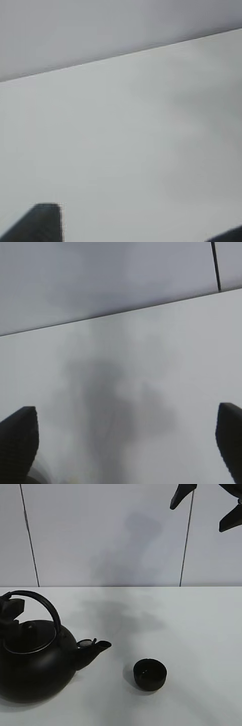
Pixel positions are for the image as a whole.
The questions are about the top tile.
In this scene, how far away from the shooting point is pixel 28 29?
516 millimetres

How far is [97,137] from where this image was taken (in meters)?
0.464

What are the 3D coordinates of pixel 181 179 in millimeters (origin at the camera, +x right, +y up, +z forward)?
(44, -43, 418)

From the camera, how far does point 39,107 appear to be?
50.2 centimetres

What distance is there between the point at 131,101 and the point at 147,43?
0.091m

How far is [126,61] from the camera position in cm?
54.5

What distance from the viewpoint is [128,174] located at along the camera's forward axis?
42.8 cm

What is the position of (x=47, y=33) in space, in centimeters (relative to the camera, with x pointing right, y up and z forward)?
(-6.5, 7.8, 52.4)

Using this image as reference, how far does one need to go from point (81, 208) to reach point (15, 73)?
18.1 centimetres

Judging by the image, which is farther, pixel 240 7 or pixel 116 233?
pixel 240 7

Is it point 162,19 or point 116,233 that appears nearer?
point 116,233

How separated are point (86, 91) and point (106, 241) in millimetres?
173

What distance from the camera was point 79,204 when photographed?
408mm

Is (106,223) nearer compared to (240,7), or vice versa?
(106,223)

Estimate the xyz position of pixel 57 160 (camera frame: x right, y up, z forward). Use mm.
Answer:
(-48, -30, 447)

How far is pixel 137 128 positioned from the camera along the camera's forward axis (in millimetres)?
468

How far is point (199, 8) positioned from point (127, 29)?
75mm

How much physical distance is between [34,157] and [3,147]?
0.097ft

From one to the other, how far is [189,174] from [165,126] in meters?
0.059

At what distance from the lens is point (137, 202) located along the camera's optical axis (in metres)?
0.403

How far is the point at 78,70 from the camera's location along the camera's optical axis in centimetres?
54.0
